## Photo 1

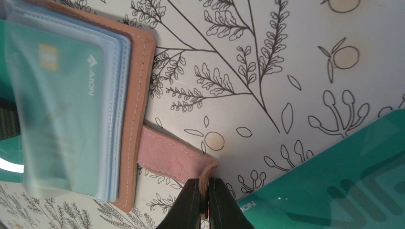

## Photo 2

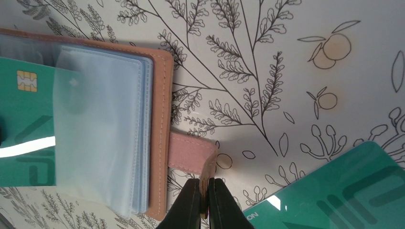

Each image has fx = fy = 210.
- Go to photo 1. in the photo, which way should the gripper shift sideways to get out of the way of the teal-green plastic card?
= right
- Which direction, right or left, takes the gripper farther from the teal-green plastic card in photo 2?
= right
